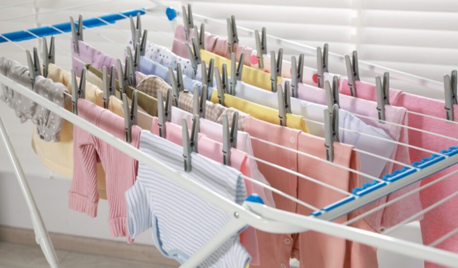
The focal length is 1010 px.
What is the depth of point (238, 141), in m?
1.421
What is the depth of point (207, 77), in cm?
162.2
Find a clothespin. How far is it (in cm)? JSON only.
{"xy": [331, 130], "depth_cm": 139.1}
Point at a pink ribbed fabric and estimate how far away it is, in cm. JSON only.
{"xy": [109, 163], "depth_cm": 158.0}
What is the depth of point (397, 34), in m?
2.026
